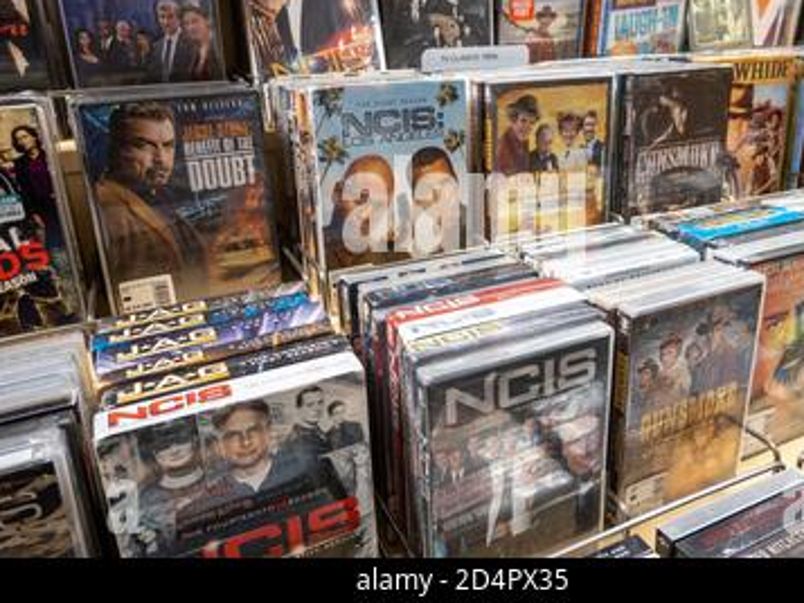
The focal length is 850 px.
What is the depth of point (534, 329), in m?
0.470
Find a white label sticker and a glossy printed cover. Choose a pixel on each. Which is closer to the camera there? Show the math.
White label sticker: at (474, 57), depth ~ 66.2 cm
Glossy printed cover: at (244, 466), depth ~ 42.8 cm
Depths: 42.8 < 66.2
Closer: glossy printed cover
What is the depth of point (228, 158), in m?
0.586
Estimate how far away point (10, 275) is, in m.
0.542
